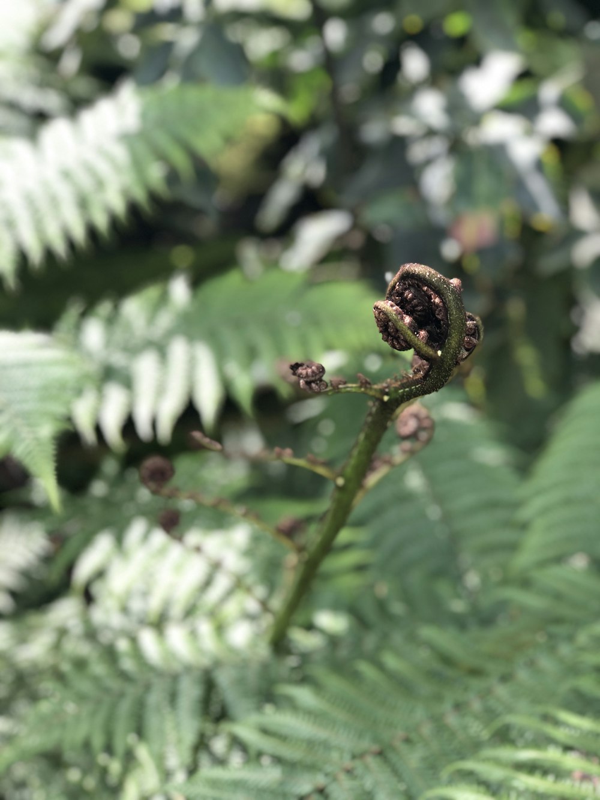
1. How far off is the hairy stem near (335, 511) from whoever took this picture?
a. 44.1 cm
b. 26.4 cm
a
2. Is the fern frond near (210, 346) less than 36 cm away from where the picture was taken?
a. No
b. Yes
a
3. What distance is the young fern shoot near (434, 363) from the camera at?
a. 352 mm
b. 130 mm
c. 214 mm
a
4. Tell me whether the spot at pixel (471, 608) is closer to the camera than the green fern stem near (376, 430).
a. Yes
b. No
b
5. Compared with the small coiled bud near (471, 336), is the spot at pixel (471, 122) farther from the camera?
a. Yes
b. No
a
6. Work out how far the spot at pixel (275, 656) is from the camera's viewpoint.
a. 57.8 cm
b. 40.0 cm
a
